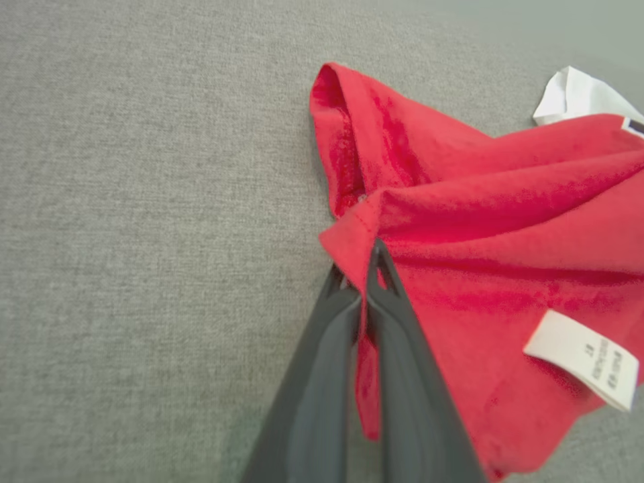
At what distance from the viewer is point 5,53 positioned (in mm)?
153

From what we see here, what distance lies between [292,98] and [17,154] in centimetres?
11.8

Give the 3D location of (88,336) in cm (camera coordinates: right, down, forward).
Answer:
(-7.5, 3.1, 11.1)

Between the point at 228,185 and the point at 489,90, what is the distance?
0.632ft

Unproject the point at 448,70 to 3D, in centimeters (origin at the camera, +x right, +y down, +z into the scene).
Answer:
(8.9, -12.1, 21.9)

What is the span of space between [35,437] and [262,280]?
7.9cm

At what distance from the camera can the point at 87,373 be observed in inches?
4.20

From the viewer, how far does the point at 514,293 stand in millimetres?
125

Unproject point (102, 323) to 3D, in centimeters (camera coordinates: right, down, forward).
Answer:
(-7.2, 2.7, 11.3)

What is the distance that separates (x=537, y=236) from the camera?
0.11 m

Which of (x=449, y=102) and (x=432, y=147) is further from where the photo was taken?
(x=449, y=102)

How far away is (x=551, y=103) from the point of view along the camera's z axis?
22.3cm

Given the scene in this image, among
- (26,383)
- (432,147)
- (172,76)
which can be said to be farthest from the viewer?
(172,76)

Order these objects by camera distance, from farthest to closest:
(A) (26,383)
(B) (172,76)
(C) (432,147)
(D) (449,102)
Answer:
(D) (449,102), (B) (172,76), (C) (432,147), (A) (26,383)

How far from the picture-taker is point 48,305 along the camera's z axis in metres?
0.11

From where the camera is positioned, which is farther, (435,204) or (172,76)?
(172,76)

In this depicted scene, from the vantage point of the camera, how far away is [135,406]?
106 mm

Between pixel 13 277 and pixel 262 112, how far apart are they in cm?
11.7

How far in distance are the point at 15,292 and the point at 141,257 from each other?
3.9 centimetres

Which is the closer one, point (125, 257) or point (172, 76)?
point (125, 257)

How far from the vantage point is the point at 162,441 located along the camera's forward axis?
104 millimetres

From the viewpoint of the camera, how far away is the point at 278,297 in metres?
0.13

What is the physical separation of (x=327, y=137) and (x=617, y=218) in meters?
0.12
